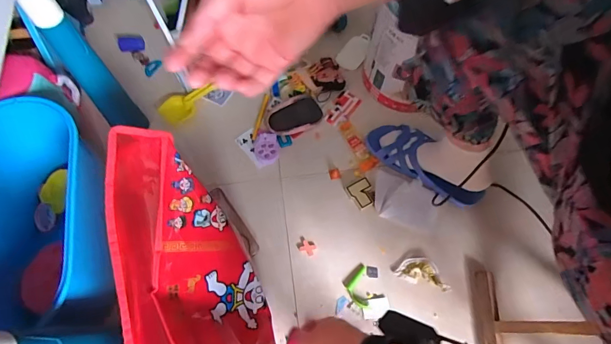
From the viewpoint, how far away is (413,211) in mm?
749

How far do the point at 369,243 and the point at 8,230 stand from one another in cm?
67.2

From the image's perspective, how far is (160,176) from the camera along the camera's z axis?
1.682 feet

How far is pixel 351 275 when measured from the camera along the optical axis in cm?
69.3

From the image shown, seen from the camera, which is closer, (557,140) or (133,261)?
(557,140)

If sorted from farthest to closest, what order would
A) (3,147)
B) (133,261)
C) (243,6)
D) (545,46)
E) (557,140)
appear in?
(3,147) > (133,261) > (557,140) > (545,46) > (243,6)

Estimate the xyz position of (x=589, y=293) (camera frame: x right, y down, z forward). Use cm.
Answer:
(24.8, 10.6, 31.6)

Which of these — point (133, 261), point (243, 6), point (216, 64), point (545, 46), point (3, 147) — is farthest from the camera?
point (3, 147)

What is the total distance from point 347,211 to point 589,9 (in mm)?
514

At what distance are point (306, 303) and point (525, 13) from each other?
1.817 ft

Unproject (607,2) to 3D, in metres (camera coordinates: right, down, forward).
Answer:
(0.278, -0.156, 0.333)

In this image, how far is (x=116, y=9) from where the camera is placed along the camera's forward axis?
0.92 meters

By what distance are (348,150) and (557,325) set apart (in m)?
0.49

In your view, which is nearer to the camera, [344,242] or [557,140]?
[557,140]

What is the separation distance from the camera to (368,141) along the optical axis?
0.80m

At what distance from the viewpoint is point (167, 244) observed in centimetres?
51.1

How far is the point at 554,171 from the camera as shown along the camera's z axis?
0.41 meters

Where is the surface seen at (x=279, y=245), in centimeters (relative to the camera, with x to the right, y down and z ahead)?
(-5.1, 14.5, 71.3)

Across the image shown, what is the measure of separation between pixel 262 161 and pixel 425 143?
342mm

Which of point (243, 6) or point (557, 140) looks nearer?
point (243, 6)

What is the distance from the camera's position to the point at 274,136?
79.5cm

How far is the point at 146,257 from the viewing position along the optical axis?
0.49m

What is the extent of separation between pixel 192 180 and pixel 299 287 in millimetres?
296
